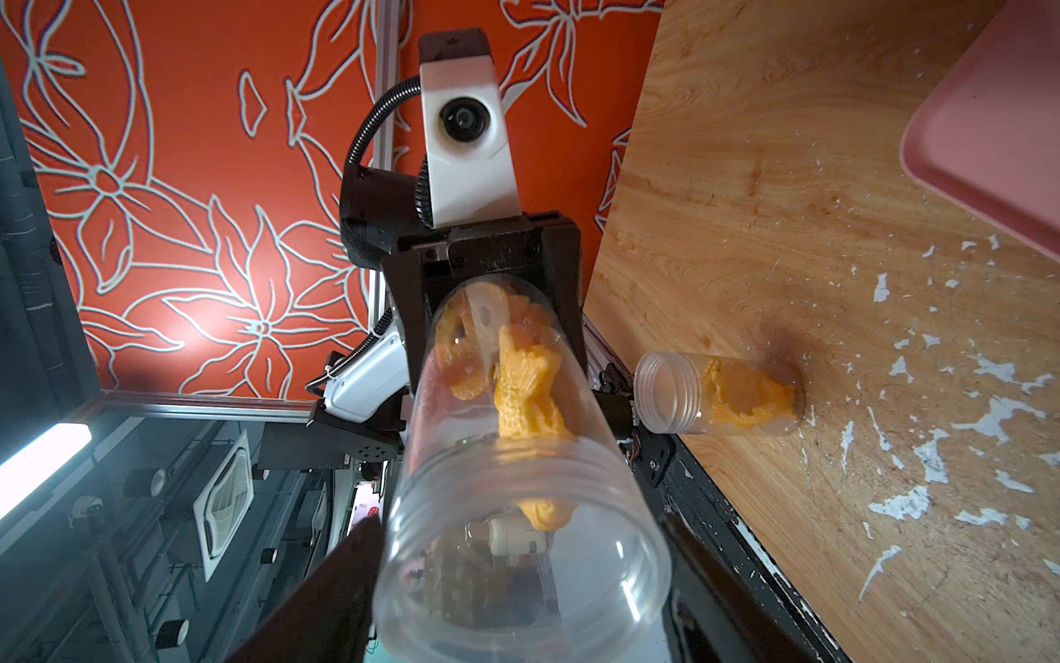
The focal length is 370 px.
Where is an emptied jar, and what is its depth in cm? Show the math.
Pixel: (712, 394)
Endpoints: (634, 391), (803, 397)
Size in pixels = sqrt((803 - 634)**2 + (397 - 391)**2) = 169 px
Real size ~ 14.3 cm
Depth = focal length * real size / size in pixels = 370 * 14.3 / 169 = 31.3 cm
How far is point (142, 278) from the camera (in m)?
0.647
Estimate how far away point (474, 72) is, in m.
0.140
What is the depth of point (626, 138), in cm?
71.0
